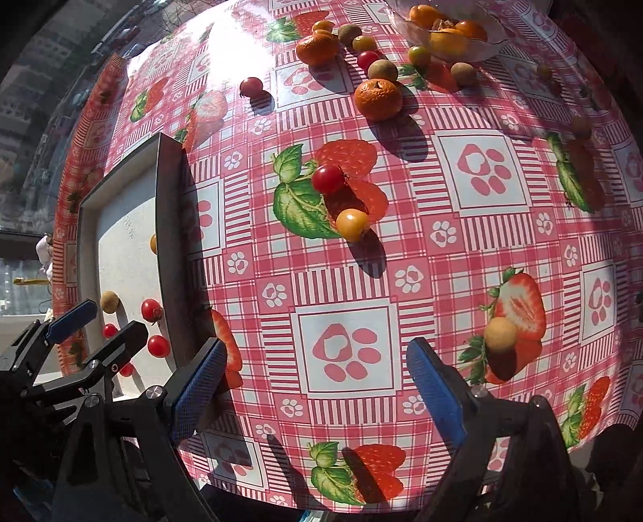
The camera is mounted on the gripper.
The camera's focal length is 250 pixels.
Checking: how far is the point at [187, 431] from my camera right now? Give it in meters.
approximately 0.066 m
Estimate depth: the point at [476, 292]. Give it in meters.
approximately 0.147 m
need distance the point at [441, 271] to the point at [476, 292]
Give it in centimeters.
approximately 3.1 cm
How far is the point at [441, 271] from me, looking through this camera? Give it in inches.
approximately 6.0 in
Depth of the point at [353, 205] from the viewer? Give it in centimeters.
approximately 17.0 cm
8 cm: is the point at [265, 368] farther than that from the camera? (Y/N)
Y
